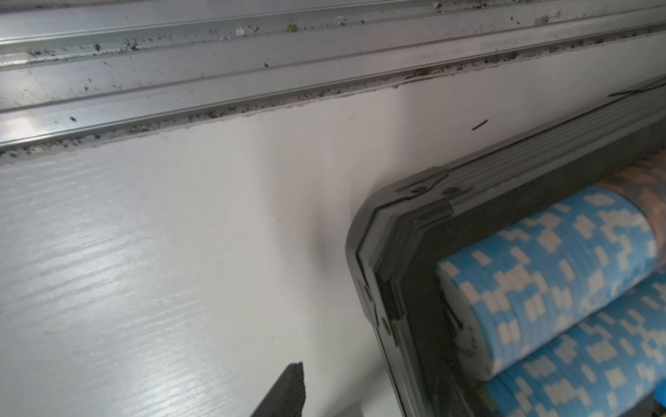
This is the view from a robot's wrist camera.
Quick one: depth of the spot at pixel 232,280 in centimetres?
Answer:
around 13.1cm
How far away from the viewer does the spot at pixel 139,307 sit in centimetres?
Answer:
around 12.2cm
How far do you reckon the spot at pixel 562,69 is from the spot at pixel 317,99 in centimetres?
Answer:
around 18.4cm
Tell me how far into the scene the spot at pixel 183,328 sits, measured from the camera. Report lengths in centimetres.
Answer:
around 12.9cm
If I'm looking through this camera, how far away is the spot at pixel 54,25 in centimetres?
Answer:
around 11.2cm
